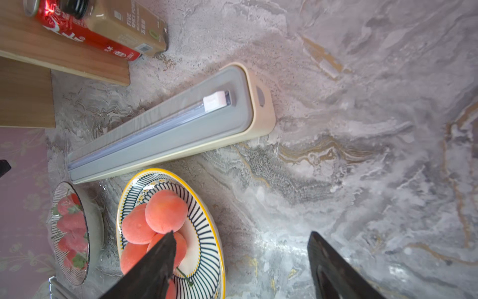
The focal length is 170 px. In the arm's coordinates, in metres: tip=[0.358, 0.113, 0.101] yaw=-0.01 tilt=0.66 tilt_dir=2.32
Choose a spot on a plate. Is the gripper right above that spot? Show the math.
Plate: pixel (201, 265)
Where the gripper would land: (281, 199)
Offset right in the image ≈ -0.103 m
Offset up in the image ≈ -0.096 m
Image right, in the arm's axes = (cos(yaw), sin(yaw)) = (cos(-0.01), sin(-0.01)) = (1.000, -0.010)
Image up, in the arm's axes = (-sin(yaw), cos(yaw)) = (0.010, 1.000)
Move = offset right × image right + offset up × image up = -0.103 × (1.000, -0.010) + (-0.096) × (0.010, 1.000) = (-0.104, -0.095) m
Goal = tip + move = (0.358, 0.113) + (-0.104, -0.095) = (0.254, 0.018) m
Length of the move = √((-0.104)² + (-0.095)²) = 0.141 m
Lined up (within 0.02 m)? 0.141 ≥ 0.02, so no
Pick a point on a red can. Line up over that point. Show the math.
Red can: pixel (57, 21)
Where the gripper would land: (281, 199)
Offset right in the image ≈ -0.229 m
Offset up in the image ≈ 0.181 m
Image right, in the arm's axes = (cos(yaw), sin(yaw)) = (cos(-0.01), sin(-0.01)) = (1.000, -0.010)
Image up, in the arm's axes = (-sin(yaw), cos(yaw)) = (0.010, 1.000)
Move = offset right × image right + offset up × image up = -0.229 × (1.000, -0.010) + 0.181 × (0.010, 1.000) = (-0.227, 0.183) m
Goal = tip + move = (0.358, 0.113) + (-0.227, 0.183) = (0.131, 0.296) m
Length of the move = √((-0.227)² + 0.183²) = 0.292 m
Lined up before moving (within 0.02 m)? 0.292 ≥ 0.02, so no
